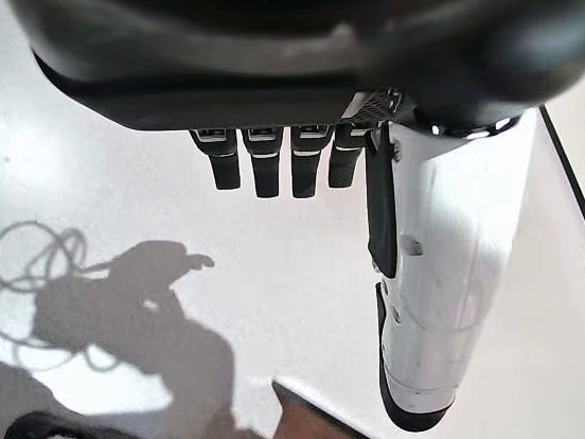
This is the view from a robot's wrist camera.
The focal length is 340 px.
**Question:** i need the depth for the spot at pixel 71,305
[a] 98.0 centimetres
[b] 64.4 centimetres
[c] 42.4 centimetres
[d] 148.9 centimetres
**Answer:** c

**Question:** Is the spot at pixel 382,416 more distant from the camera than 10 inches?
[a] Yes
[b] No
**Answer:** a

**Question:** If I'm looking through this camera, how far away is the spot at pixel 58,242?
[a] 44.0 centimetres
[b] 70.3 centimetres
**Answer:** a

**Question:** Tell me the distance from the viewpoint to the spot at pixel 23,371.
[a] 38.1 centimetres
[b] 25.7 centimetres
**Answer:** a

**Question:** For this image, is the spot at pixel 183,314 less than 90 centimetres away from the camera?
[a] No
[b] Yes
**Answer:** b

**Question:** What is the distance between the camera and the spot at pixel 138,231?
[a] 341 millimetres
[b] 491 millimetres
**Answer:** b

